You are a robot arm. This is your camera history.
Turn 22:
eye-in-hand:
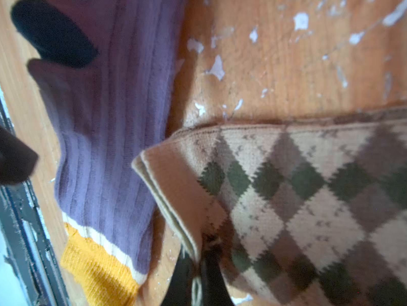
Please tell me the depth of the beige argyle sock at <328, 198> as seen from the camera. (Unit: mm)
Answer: 69
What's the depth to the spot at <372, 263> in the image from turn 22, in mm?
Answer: 68
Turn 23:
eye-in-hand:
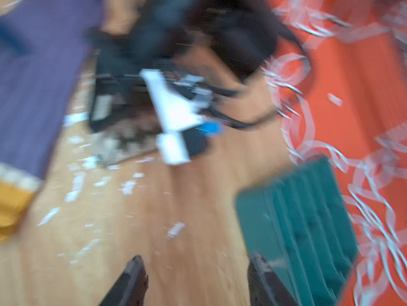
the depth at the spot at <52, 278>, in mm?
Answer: 210
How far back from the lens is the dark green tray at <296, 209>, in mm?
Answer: 435
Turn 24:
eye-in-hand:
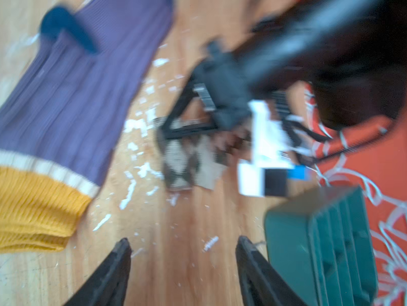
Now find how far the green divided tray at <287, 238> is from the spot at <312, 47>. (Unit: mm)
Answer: 273
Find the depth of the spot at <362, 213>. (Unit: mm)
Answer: 463
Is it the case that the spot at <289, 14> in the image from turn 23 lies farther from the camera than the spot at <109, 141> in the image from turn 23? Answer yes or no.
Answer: Yes
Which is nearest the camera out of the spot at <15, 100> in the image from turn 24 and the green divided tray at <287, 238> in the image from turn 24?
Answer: spot at <15, 100> in the image from turn 24
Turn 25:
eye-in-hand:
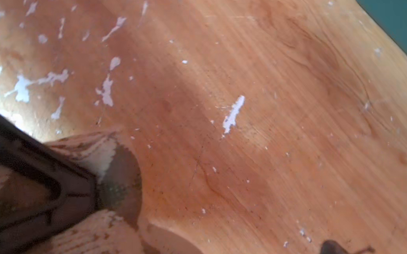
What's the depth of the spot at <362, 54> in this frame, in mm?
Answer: 205
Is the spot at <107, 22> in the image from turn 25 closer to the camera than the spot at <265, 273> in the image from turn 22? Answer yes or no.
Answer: No
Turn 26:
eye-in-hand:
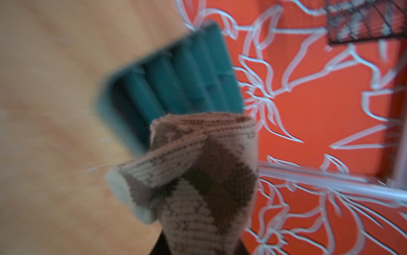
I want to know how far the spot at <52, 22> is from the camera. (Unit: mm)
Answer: 182
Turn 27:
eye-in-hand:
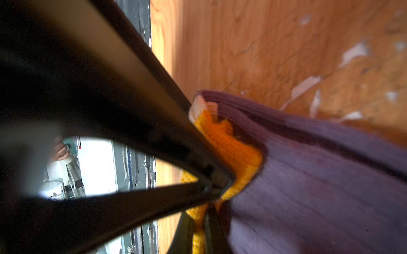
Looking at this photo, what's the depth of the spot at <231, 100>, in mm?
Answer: 75
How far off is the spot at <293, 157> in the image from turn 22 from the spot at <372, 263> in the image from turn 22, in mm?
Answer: 47
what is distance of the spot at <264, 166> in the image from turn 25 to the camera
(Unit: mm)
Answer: 191
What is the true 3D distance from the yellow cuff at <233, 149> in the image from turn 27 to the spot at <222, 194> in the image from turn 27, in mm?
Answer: 22
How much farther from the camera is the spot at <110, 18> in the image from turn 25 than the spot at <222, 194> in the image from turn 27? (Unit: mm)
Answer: 110
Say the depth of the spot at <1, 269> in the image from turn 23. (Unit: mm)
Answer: 189
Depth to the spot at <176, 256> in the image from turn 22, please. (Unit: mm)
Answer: 117
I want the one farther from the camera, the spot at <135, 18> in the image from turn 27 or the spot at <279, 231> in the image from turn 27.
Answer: spot at <135, 18> in the image from turn 27
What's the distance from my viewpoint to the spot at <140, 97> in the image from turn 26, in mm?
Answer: 214
